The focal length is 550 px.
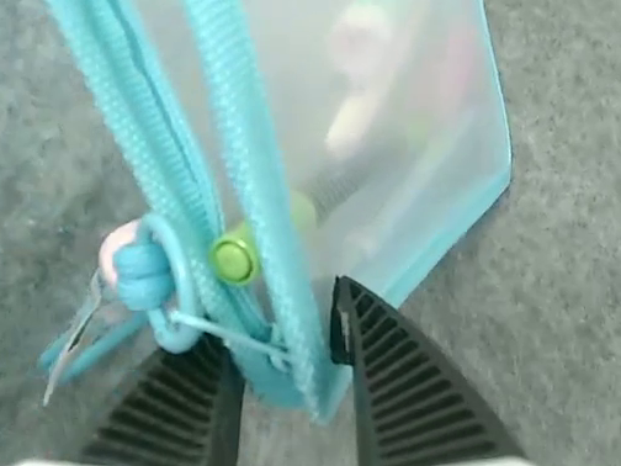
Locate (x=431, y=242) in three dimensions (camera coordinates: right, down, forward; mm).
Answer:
(50, 4, 228)

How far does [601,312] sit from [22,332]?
249mm

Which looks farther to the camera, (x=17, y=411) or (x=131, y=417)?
(x=17, y=411)

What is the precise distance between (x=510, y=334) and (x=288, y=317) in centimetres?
15.8

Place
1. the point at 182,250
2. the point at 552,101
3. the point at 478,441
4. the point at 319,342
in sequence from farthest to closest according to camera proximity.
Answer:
the point at 552,101, the point at 319,342, the point at 182,250, the point at 478,441

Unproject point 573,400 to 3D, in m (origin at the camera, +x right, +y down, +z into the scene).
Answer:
(0.118, 0.075, 0.248)

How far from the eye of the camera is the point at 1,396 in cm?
20.9

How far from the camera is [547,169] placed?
26.8 cm

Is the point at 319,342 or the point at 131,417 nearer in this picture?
the point at 131,417

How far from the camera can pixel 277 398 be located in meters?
0.13

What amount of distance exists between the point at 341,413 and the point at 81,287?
0.371ft

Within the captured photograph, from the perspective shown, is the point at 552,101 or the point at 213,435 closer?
the point at 213,435

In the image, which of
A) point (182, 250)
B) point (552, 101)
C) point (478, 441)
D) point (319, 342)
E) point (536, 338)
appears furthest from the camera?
point (552, 101)

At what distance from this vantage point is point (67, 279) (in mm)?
219

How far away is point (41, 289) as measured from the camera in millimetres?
217

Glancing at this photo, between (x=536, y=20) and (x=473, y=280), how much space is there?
0.14 meters

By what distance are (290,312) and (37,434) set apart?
0.14 m

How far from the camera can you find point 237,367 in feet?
0.39

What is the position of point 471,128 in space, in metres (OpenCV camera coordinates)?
(0.073, -0.047, 0.248)

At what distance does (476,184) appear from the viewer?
0.797ft

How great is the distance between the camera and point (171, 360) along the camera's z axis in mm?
108

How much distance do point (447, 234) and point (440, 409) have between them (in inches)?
5.90

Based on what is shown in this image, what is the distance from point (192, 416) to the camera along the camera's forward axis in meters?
0.09
